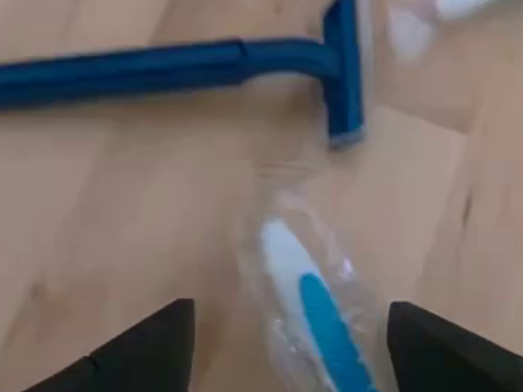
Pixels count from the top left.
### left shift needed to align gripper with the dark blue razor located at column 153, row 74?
Yep.

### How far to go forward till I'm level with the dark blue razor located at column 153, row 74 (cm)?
Around 2.8 centimeters forward.

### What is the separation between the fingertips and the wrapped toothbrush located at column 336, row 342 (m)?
It's 0.011 meters.

